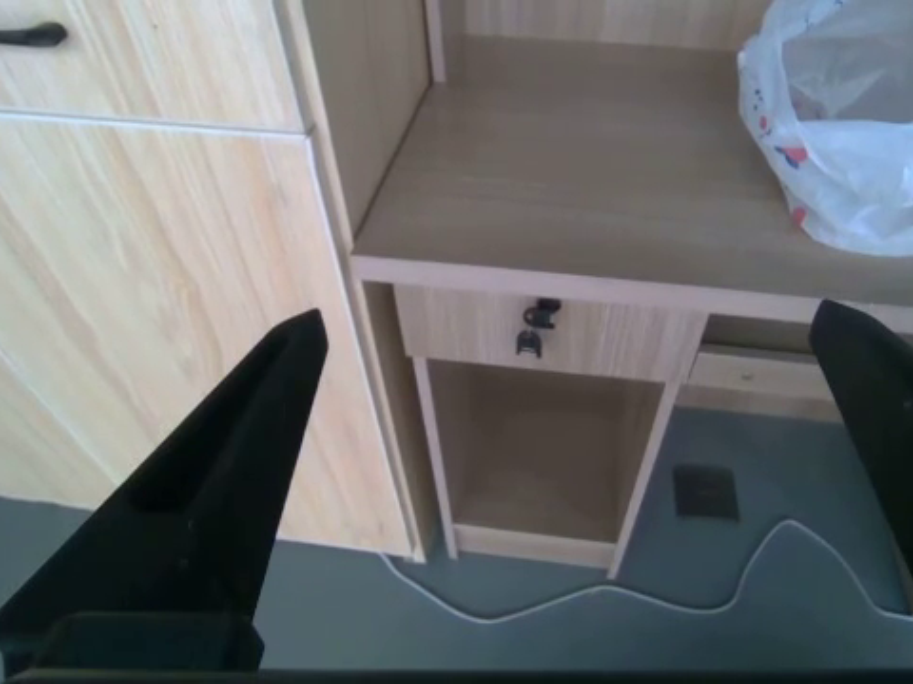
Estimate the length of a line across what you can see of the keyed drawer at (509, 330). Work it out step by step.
True size ≈ 27.2 cm
Endpoints: (401, 321), (692, 347)
Size in the image = √((692 − 401)² + (347 − 321)²) = 292 px
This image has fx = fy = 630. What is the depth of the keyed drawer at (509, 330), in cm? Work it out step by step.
Depth = focal length × true size ÷ size in the image = 630 × 27.2 ÷ 292 = 58.7 cm
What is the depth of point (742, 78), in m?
0.540
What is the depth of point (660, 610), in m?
0.983
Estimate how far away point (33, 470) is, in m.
0.904
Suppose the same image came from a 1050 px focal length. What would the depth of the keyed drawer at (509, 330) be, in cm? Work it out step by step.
Depth = focal length × true size ÷ size in the image = 1050 × 27.2 ÷ 292 = 97.8 cm
